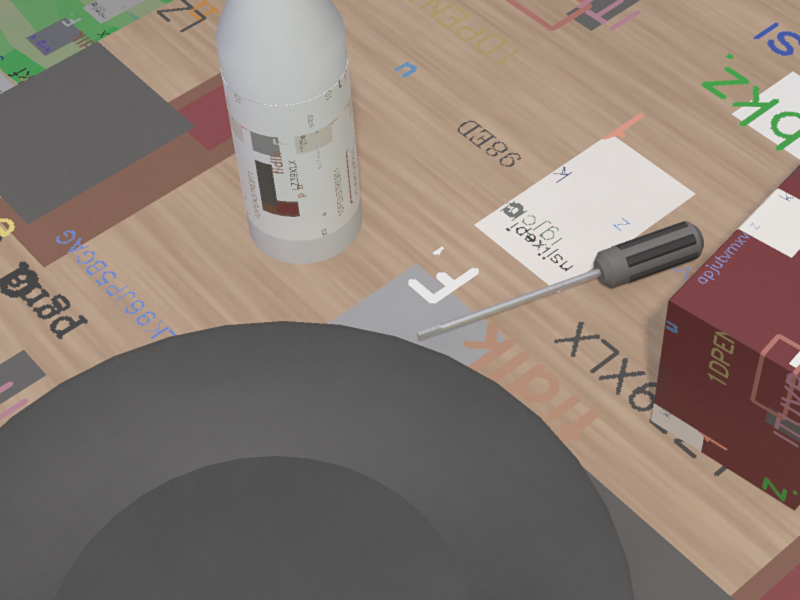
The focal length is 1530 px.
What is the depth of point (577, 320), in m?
0.63
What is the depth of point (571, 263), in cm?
65.2
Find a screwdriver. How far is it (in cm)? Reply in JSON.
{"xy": [611, 268], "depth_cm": 62.9}
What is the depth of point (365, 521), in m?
0.57
